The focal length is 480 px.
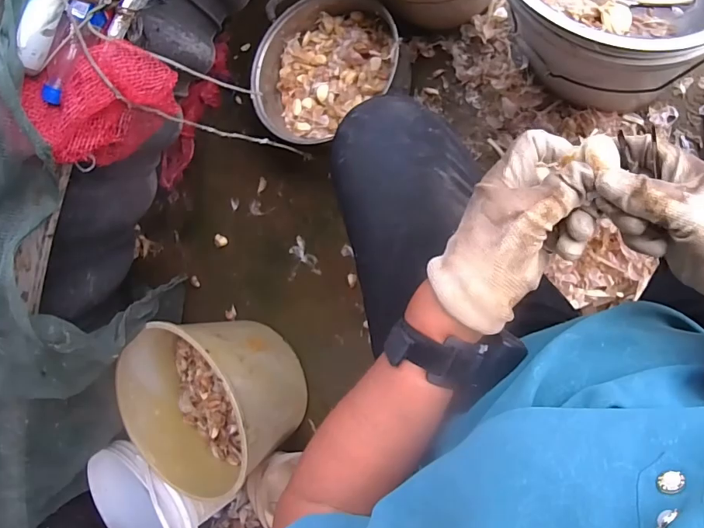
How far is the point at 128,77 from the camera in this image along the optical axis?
428mm

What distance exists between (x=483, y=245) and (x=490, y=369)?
0.11 meters

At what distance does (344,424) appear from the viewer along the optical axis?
12.67 inches

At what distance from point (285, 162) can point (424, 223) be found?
0.61 m

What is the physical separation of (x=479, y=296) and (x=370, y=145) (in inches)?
7.19

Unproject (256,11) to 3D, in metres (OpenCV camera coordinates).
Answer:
(-0.257, -0.583, 1.003)

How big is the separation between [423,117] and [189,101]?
2.319ft

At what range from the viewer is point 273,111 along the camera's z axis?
828mm

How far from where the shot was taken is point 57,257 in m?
0.58

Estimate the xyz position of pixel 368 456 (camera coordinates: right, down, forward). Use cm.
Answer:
(0.6, 13.1, 30.9)

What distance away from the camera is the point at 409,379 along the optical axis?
308 mm

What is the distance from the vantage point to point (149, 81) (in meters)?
0.45

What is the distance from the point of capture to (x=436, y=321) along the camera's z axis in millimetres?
305

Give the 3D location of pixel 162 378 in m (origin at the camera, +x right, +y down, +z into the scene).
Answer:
(-0.406, 0.233, 0.921)

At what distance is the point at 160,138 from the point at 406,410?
25.23 inches

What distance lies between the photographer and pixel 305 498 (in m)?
0.31

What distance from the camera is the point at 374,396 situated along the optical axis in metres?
0.32
